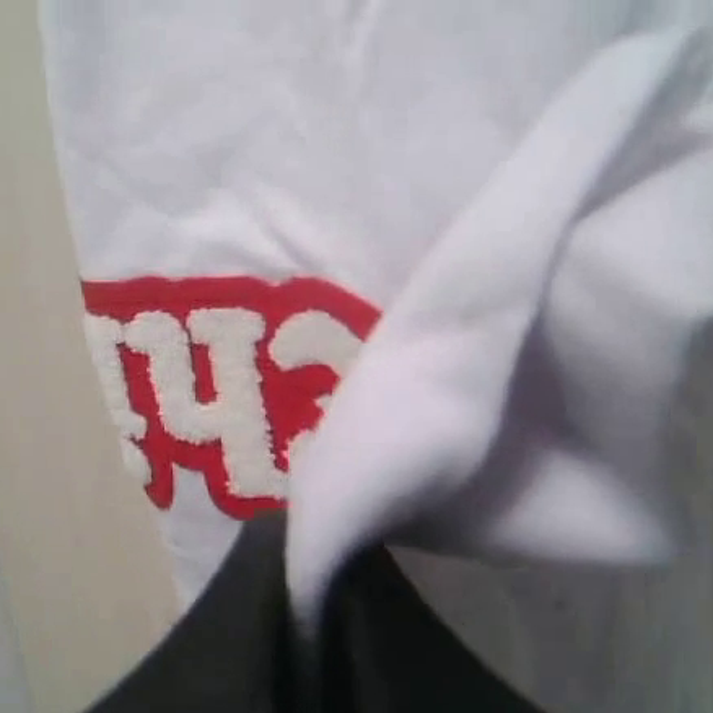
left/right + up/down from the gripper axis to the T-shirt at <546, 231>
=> In the tool frame, pointing the fingers straight at the T-shirt at <546, 231> calls for a shift of 4.6 cm to the right and 3.9 cm up.
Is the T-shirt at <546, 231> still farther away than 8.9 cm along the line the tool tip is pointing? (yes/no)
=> no
